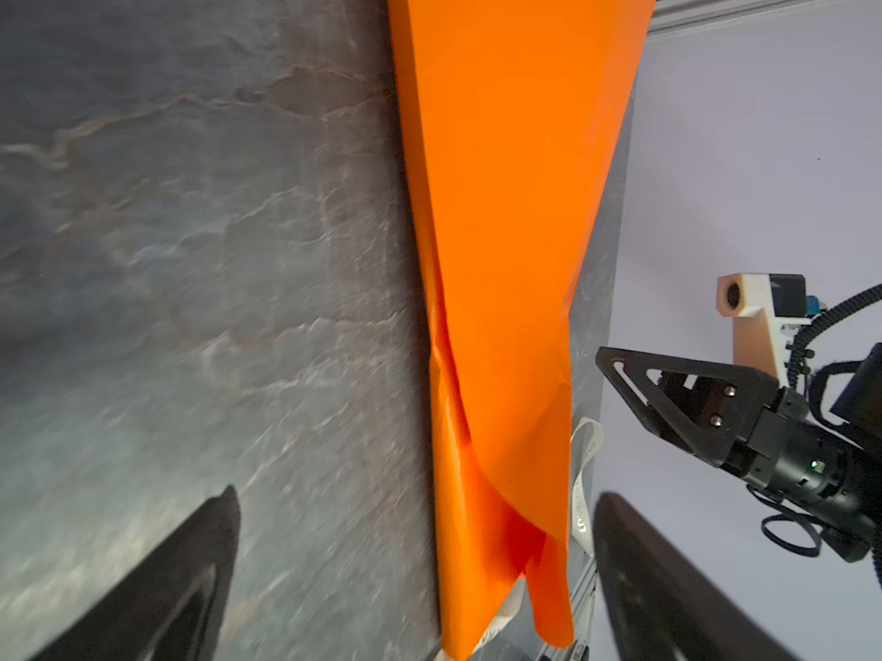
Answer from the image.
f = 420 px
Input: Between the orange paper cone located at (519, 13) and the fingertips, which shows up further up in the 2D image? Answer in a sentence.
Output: The orange paper cone located at (519, 13) is further up in the 2D image.
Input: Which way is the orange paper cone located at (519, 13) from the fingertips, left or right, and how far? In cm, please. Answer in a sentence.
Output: Taken left-right from the claw, the orange paper cone located at (519, 13) is located 5.3 cm to the right.
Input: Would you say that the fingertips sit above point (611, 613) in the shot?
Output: Yes.
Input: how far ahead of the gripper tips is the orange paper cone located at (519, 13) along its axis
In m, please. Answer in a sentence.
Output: In the gripper's forward direction, the gap from the tips to the orange paper cone located at (519, 13) measures 0.149 m.
